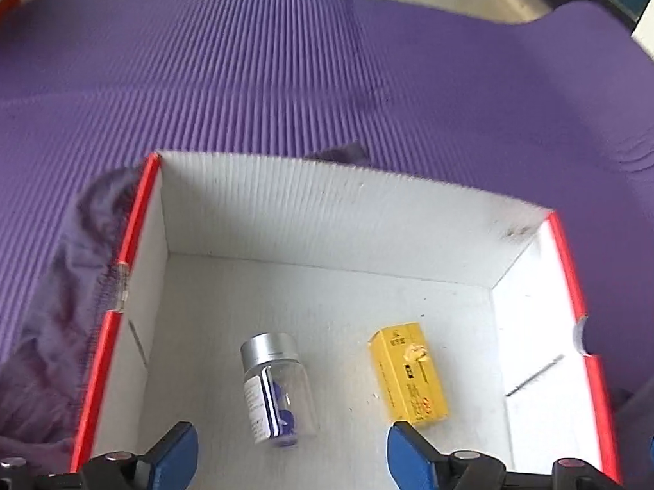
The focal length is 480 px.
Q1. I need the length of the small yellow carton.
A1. ~7.3cm

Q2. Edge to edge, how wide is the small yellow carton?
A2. ~4.1cm

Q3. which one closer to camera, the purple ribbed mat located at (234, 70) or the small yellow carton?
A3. the small yellow carton

